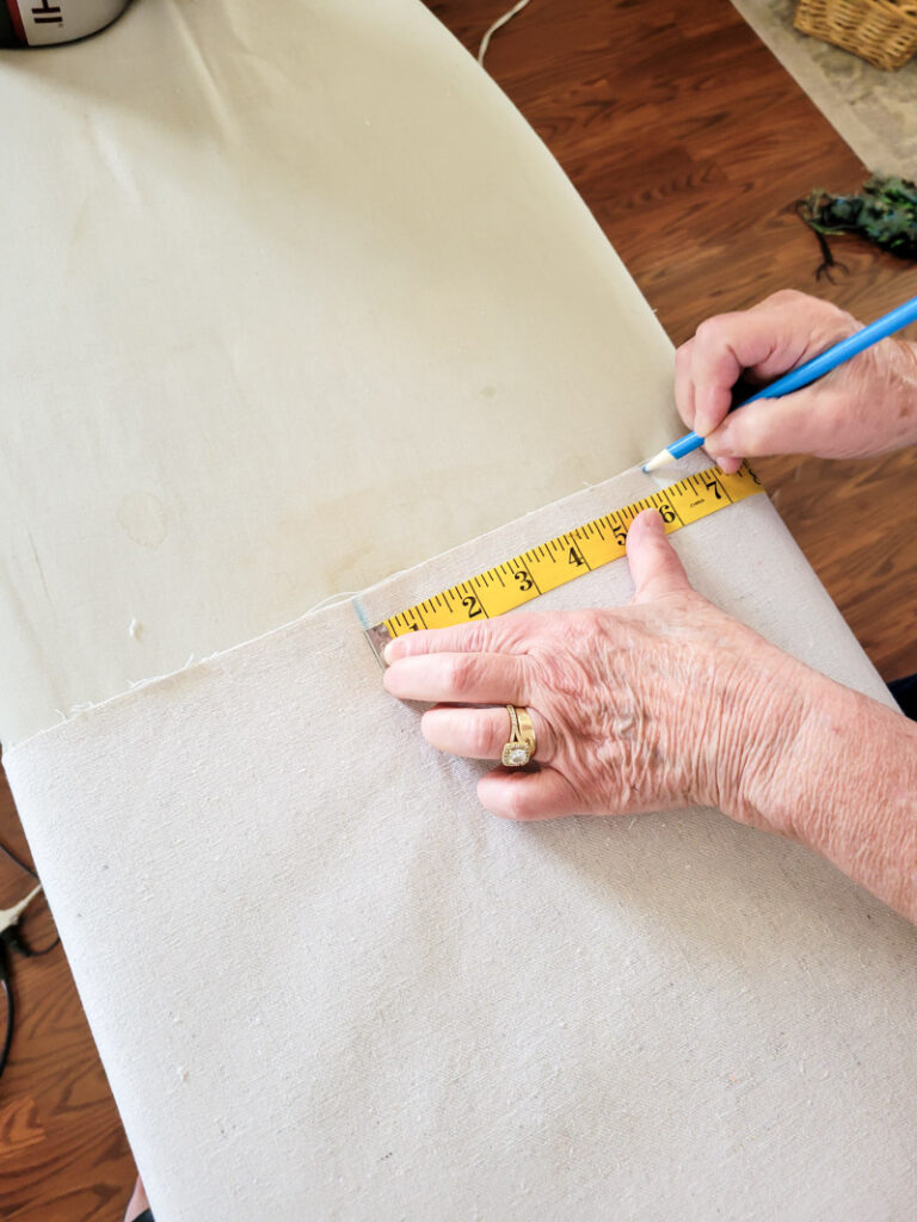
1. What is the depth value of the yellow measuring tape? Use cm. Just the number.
54.4
